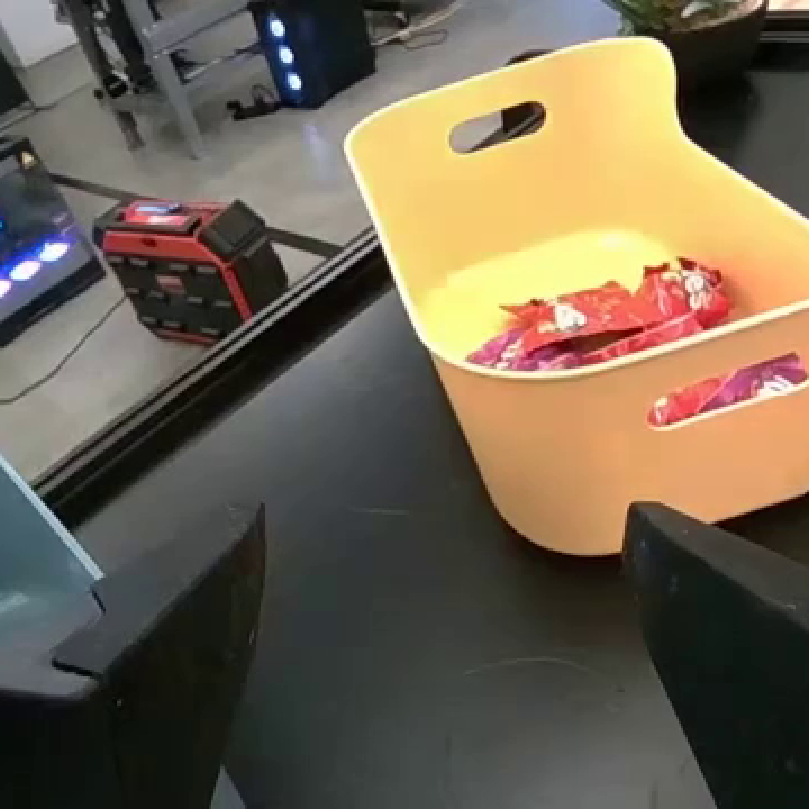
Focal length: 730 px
Say the depth of the yellow bin at (535, 216). -> 46.3 centimetres.
Relative to my gripper, is the yellow bin at (535, 216) on the left or the right? -> Right.
How much up or down, in end-effector terms, separates the jaws' aim from the yellow bin at (535, 216)? -> 1.4 centimetres up.
